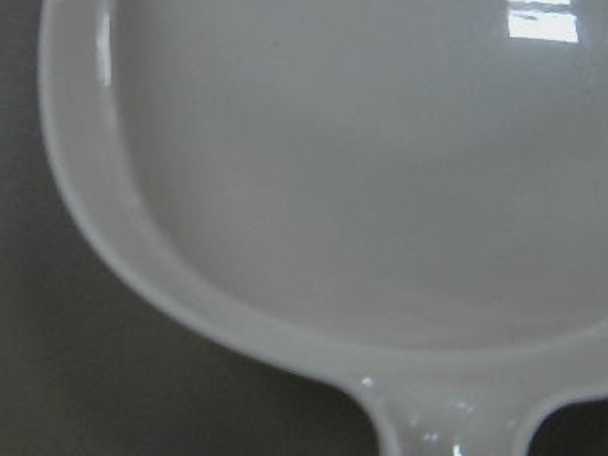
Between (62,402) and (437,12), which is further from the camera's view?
(437,12)

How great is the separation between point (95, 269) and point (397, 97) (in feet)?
0.38

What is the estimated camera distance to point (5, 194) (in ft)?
0.81

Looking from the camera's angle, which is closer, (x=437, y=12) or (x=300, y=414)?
(x=300, y=414)

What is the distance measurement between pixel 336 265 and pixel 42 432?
106 millimetres

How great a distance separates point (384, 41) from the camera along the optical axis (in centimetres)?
25.3

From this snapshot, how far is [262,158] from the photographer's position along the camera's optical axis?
0.806 ft

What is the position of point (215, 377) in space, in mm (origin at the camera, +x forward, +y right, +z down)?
(237, -28, 47)

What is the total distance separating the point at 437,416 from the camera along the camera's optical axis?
20.4 cm

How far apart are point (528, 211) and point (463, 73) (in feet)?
0.17

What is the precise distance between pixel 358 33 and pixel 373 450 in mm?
135

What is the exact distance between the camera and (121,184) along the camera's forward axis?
244 mm

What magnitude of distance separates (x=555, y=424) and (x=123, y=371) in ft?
0.43

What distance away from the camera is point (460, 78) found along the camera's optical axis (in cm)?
25.1

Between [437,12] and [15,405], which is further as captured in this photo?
[437,12]

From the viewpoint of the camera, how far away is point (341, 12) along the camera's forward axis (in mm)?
255

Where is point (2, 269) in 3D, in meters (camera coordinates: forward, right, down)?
(0.243, -0.100, 0.014)

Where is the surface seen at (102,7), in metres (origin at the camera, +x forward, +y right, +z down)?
(0.257, -0.071, -0.078)

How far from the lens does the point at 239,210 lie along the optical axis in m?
0.24

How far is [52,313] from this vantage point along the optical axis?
0.24 meters
